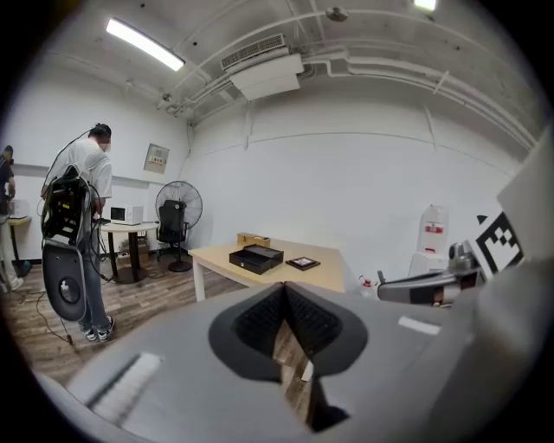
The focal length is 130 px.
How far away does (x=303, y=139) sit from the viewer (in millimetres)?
1506

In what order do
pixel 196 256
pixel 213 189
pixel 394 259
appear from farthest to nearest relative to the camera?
pixel 213 189 > pixel 394 259 > pixel 196 256

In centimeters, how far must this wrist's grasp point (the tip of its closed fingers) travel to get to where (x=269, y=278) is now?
56.0

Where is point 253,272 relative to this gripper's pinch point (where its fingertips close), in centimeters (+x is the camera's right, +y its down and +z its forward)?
(-14.1, 22.6, 53.8)

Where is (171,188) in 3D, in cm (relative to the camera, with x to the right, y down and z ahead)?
(-185.0, -55.1, 185.6)

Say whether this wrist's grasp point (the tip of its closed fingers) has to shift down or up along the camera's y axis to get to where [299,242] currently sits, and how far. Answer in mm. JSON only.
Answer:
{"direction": "down", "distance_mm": 217}

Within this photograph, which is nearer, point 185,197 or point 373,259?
point 373,259

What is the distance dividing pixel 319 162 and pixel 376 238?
105.8 centimetres

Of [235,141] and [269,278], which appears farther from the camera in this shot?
[235,141]

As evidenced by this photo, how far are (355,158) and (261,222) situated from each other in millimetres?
1385

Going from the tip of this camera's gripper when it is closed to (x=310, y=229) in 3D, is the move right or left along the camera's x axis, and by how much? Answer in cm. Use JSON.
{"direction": "right", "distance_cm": 35.5}

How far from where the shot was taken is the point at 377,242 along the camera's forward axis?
1166 millimetres

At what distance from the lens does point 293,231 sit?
1.544 meters

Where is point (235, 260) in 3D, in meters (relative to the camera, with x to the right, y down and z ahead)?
(-0.245, 0.236, 0.711)

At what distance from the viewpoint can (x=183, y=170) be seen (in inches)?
100.00

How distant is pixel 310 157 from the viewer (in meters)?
1.469

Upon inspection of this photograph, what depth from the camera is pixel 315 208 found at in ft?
4.725

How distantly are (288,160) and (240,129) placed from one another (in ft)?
3.863

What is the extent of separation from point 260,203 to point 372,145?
1558mm

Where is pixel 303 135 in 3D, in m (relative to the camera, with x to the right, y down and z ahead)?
(0.323, -1.101, 1.504)

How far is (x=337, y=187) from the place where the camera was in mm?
1349

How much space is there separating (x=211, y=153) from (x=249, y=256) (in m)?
2.326

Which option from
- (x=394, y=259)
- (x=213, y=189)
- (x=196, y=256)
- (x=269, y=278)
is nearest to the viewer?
(x=269, y=278)

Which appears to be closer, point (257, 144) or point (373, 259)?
point (373, 259)

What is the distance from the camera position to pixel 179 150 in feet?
7.622

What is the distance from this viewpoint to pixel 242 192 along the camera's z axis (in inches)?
72.95

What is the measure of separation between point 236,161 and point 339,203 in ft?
5.390
